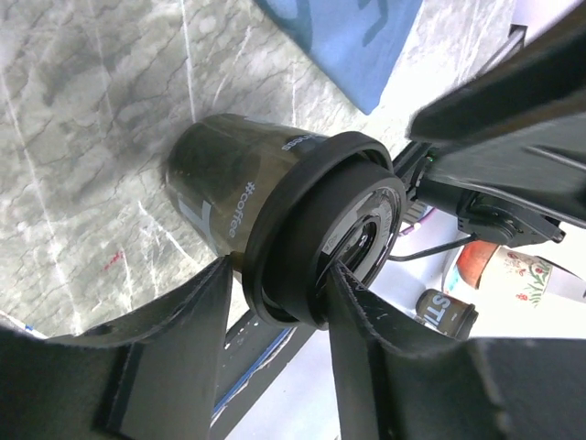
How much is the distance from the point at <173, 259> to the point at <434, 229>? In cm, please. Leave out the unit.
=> 47.5
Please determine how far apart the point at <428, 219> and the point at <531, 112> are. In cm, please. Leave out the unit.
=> 42.4
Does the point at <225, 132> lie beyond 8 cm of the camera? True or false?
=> True
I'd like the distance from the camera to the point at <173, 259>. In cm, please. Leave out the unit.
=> 22.0
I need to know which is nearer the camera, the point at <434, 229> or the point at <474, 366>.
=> point at <474, 366>
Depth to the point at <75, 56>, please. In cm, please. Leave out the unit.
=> 13.9
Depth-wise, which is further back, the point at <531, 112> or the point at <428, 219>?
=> point at <428, 219>
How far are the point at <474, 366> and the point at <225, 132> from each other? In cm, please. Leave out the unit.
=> 15.0
